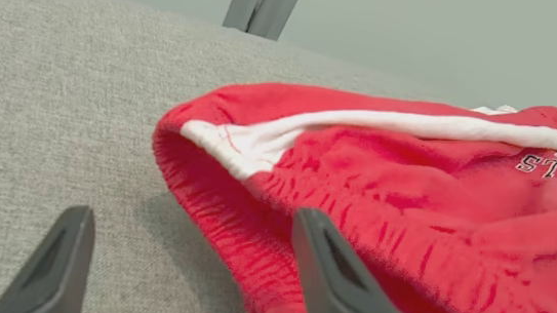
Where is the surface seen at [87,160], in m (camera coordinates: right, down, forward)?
(-0.064, 0.001, 0.161)

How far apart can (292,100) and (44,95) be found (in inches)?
3.67

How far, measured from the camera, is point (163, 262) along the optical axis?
144 mm

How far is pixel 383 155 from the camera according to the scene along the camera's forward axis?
0.163m

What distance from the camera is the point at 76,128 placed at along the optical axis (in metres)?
0.170

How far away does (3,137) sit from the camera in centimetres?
15.2

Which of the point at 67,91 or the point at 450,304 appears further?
the point at 67,91

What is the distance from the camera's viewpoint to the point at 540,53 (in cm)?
77.4

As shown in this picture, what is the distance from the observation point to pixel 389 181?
14.6 cm

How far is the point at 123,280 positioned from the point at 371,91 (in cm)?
22.5

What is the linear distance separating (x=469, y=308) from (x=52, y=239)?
86mm

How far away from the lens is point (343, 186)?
14.0 cm

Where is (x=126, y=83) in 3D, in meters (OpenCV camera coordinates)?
(-0.063, -0.031, 0.206)

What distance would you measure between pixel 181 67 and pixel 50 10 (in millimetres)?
70

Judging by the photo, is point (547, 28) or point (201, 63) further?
point (547, 28)

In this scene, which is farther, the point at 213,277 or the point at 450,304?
the point at 213,277

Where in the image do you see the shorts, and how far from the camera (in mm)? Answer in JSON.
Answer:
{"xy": [445, 253], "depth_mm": 118}

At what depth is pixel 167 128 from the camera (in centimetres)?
13.3
